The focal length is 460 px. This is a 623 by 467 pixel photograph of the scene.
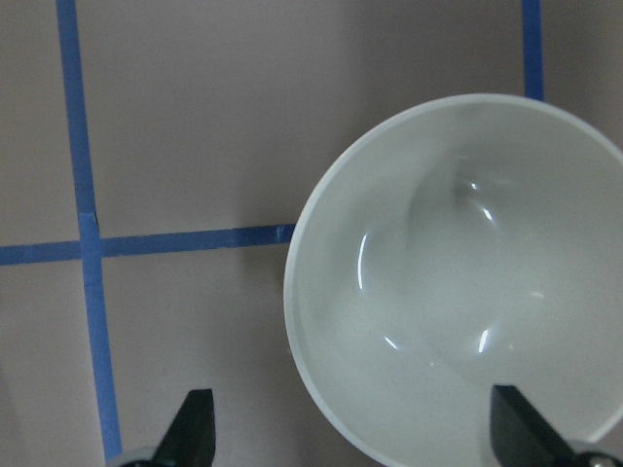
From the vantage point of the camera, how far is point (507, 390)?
0.434ft

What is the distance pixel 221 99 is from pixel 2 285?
0.485 ft

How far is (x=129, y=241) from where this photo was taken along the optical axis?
0.230 m

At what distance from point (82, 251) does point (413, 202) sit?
0.550 ft

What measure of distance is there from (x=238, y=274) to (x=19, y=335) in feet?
0.388

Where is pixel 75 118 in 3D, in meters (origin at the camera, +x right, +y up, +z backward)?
(-0.120, 0.056, -0.223)

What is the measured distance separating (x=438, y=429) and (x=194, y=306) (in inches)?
5.27

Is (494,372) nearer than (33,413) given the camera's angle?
Yes

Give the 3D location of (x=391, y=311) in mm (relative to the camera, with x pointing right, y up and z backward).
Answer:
(36, -40, -227)

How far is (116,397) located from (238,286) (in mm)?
89

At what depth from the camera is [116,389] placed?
24.1 centimetres

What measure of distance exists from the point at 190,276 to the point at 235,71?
0.106 meters

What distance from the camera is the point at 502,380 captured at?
220 mm

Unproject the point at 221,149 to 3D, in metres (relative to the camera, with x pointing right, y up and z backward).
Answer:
(-0.049, 0.041, -0.227)

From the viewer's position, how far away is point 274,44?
22.1 cm

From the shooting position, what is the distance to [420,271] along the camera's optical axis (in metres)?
0.226

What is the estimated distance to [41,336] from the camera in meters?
0.237

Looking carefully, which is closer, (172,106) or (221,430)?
(172,106)

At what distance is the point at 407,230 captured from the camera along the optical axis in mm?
225

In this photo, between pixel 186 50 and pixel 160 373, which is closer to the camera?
pixel 186 50

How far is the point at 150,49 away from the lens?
22.0 cm
